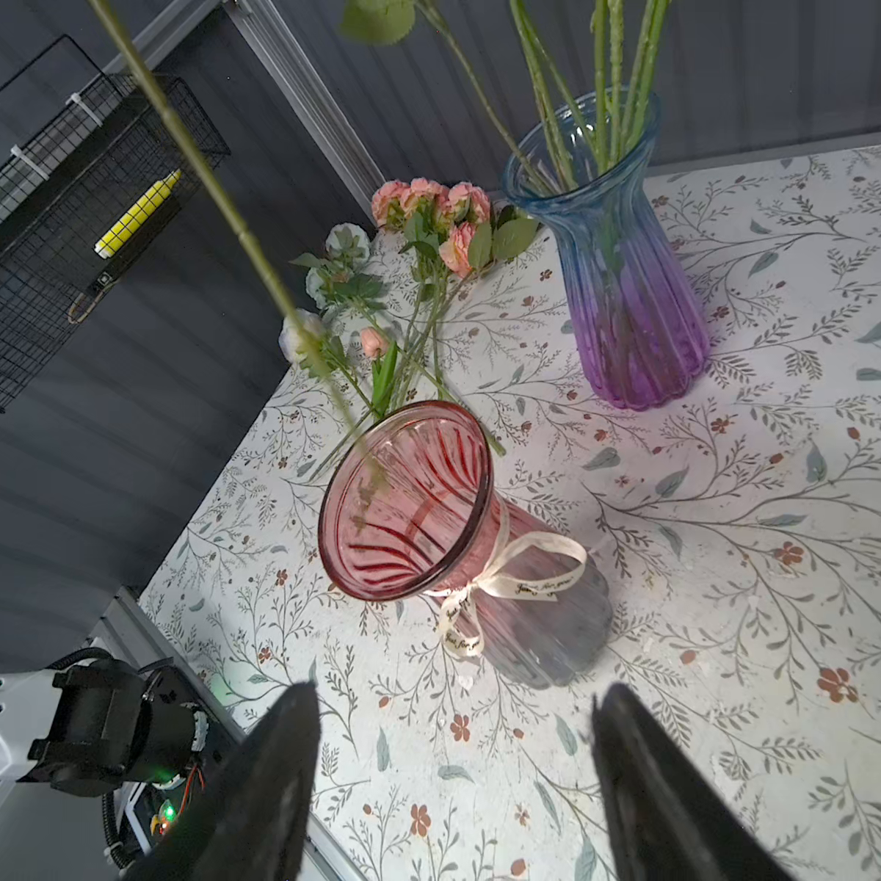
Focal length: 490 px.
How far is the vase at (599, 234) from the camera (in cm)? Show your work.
True size ≈ 21.2 cm
Endpoints: (576, 118), (635, 409)
Size in pixels = √((635 − 576)² + (409 − 118)²) = 297 px
Depth = focal length × true size ÷ size in pixels = 490 × 21.2 ÷ 297 = 35.0 cm
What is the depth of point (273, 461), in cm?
68.5
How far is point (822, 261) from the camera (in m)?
0.427
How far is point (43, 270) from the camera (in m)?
0.580
